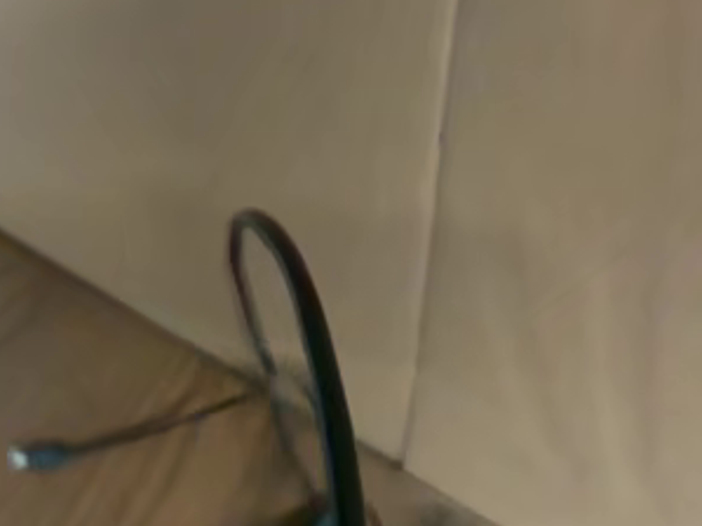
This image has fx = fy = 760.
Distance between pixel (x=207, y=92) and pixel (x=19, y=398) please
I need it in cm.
I get 32.4 centimeters.

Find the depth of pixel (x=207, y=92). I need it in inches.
The depth is 9.1 inches.

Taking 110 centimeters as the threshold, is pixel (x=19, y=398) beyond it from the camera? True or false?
false

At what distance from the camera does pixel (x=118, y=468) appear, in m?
It's roughly 0.450 meters from the lens.

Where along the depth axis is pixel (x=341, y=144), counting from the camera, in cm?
It's roughly 21.3 centimeters from the lens.

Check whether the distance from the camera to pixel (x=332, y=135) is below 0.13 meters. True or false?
false

